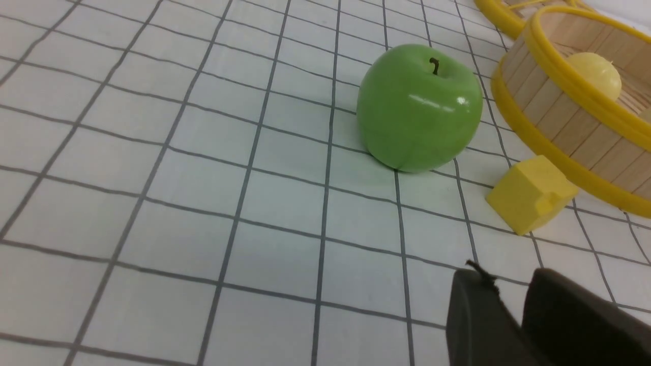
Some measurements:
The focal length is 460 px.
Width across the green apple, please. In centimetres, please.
around 7.7 centimetres
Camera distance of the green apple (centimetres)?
around 26.4 centimetres
